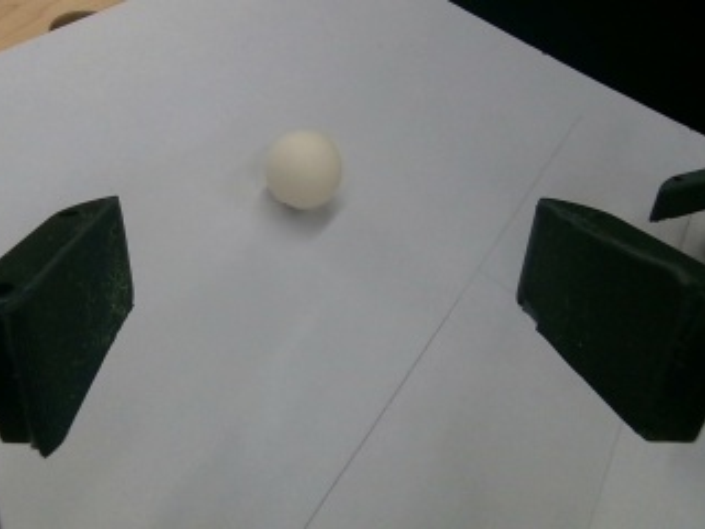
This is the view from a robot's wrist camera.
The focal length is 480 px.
Question: What would you say the width of the ball is?
Answer: Roughly 0.040 m.

